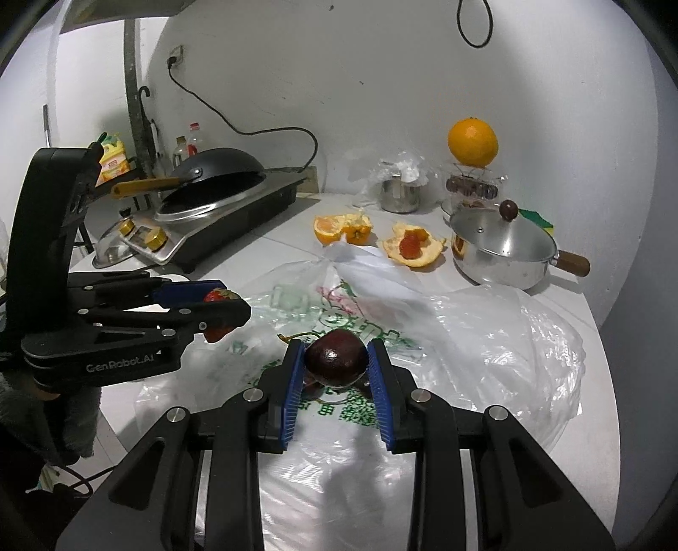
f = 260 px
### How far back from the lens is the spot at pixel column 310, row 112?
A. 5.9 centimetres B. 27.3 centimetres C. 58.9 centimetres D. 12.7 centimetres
C.

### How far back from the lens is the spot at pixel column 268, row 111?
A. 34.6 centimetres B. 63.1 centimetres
B.

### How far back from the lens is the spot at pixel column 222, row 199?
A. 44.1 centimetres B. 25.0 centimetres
A.

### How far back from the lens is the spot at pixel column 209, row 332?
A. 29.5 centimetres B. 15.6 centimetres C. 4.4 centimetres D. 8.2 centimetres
B.

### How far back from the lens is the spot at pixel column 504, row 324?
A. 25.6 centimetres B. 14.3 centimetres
B.

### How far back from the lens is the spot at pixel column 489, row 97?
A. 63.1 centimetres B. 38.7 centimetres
B.

